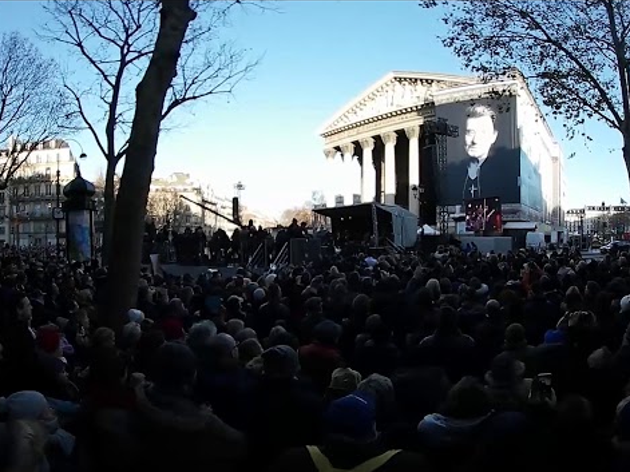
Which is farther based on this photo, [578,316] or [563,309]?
[563,309]

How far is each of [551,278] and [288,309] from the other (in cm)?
480

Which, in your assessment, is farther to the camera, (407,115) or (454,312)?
(407,115)

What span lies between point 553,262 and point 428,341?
12.0 meters

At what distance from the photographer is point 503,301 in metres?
9.18

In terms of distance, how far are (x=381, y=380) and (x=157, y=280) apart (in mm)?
11474

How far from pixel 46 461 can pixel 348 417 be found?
1.69 metres

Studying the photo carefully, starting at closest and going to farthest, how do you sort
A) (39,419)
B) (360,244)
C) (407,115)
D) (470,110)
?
1. (39,419)
2. (360,244)
3. (470,110)
4. (407,115)

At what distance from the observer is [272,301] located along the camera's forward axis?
981 cm

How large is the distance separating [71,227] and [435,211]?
145ft

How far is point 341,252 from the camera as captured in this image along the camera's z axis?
29.0 metres

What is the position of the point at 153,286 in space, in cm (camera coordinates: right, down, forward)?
(-312, 98, 1450)

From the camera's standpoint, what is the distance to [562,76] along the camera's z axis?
20.2m

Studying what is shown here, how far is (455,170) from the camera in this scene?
217 feet

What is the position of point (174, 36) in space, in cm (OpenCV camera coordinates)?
(-193, -274, 1038)

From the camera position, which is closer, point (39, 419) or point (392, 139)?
point (39, 419)

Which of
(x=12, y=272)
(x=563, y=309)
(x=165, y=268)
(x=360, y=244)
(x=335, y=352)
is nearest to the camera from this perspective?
(x=335, y=352)

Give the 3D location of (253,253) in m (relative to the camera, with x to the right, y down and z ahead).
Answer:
(-2.09, 0.59, 25.48)

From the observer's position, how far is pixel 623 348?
5975mm

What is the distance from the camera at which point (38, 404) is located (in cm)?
407

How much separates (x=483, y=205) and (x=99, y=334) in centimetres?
4297

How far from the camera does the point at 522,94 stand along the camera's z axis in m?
69.8

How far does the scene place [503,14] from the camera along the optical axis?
18.9 m
